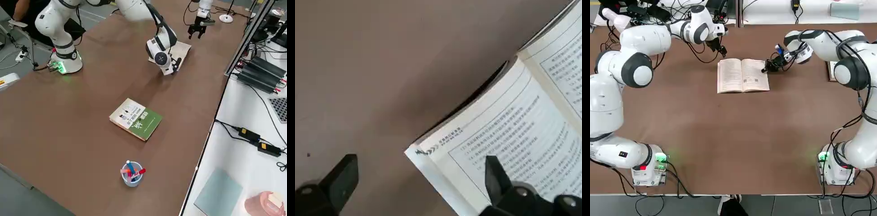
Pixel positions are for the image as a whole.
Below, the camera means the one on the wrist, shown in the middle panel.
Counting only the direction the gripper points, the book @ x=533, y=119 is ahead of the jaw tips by 61 millimeters.
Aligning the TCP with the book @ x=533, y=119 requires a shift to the right.
